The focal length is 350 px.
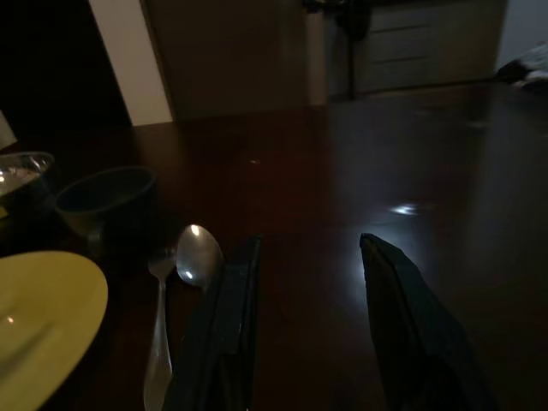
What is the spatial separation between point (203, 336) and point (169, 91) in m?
1.239

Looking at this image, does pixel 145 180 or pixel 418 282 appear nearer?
pixel 418 282

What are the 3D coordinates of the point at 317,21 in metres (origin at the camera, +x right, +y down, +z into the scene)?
(0.141, -0.547, 1.064)

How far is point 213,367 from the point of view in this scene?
0.205ft

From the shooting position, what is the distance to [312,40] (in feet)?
3.580

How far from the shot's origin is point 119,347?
22.4 centimetres

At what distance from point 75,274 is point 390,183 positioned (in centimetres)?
31.3

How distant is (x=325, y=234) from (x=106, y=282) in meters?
0.189

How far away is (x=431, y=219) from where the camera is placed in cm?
30.6

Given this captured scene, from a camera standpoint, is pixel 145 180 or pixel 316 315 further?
pixel 145 180

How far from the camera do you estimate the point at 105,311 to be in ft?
0.831

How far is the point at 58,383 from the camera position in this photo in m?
0.193

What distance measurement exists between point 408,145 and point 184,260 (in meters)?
0.340

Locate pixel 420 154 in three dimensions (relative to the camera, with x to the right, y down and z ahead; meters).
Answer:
(0.189, -0.057, 0.436)

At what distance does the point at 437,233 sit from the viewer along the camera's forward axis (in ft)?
0.943

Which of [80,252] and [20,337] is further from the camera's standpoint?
[80,252]

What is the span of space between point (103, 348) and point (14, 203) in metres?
0.211

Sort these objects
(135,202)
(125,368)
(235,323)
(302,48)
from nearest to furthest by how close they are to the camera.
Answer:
(235,323), (125,368), (135,202), (302,48)

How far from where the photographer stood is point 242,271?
3.29 inches

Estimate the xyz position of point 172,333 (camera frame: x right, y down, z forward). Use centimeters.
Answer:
(-6.5, 8.8, 22.7)

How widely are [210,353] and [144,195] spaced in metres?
0.271

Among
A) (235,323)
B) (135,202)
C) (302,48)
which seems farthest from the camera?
(302,48)

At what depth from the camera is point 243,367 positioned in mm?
68
